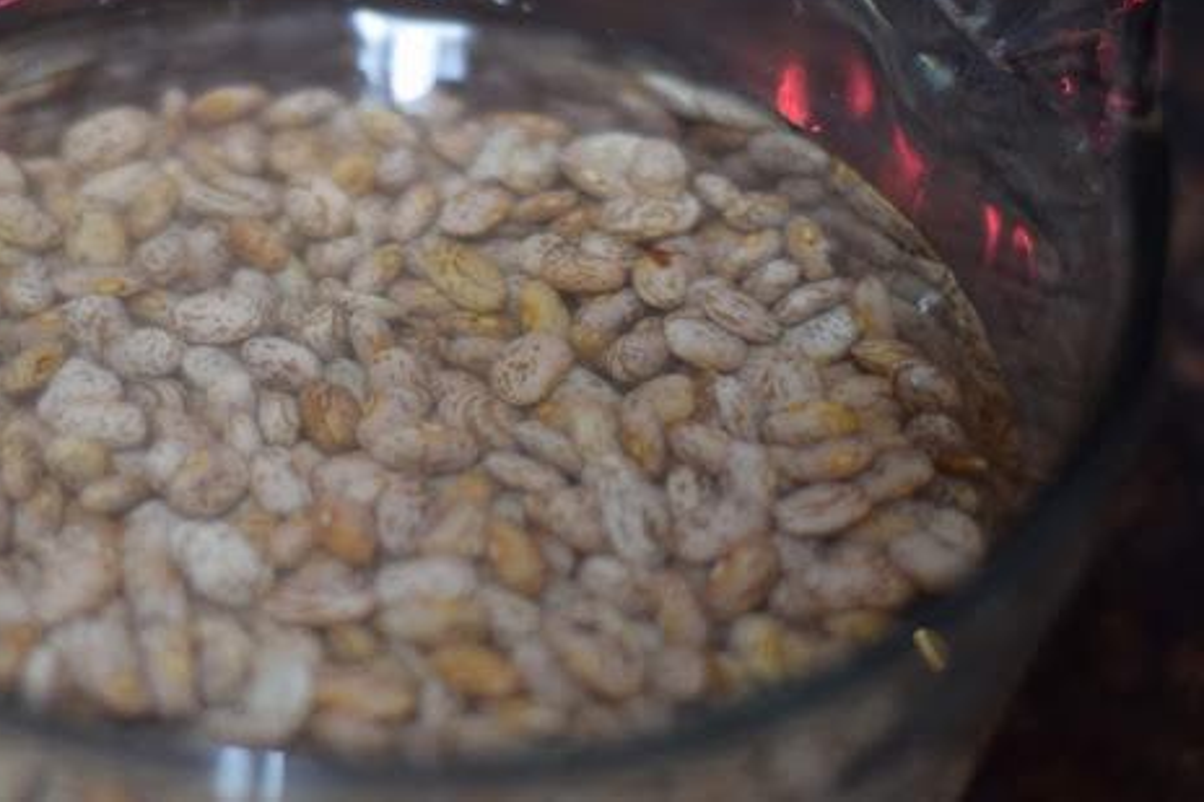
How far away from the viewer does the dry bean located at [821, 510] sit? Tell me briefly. Estimated at 32.9 cm.
